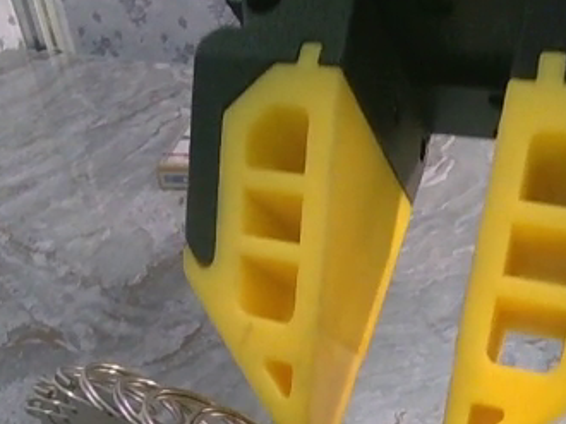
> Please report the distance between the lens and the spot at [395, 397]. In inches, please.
12.4 in.
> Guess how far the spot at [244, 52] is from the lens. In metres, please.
0.111 m.
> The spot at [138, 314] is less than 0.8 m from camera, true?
Yep.
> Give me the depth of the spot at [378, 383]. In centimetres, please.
32.5 cm.
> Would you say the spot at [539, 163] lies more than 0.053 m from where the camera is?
Yep.
